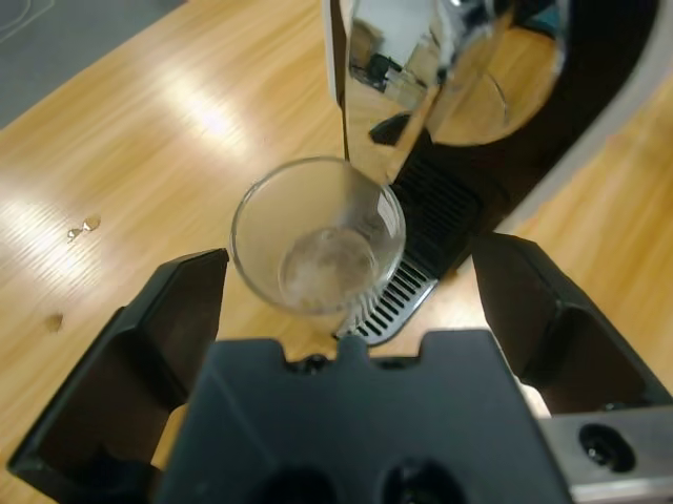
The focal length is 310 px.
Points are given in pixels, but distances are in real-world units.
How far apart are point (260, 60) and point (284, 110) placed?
72 millimetres

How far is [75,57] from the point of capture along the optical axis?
1.343m

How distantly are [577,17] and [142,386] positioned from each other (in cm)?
12.7

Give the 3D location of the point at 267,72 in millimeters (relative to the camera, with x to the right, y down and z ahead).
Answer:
(-75, -197, 307)

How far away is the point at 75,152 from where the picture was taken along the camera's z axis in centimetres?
27.8

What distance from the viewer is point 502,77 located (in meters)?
0.074

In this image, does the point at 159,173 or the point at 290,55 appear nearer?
the point at 159,173

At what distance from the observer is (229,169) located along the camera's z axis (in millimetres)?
270

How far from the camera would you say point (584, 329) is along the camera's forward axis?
0.070m

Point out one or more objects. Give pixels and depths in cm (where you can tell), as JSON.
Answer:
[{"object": "shiny metal spout housing", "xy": [441, 74], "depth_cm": 6.9}, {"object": "glass", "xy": [319, 248]}]

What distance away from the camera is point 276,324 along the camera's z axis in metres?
0.224

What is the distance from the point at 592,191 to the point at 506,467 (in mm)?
302

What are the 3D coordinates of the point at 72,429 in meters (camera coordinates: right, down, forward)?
(-0.050, 0.029, 0.056)

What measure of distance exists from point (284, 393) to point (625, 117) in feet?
0.330

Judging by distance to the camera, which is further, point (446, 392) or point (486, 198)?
point (486, 198)

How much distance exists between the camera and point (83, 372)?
0.201 feet

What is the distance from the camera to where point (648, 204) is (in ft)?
0.831

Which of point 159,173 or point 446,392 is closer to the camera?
point 446,392
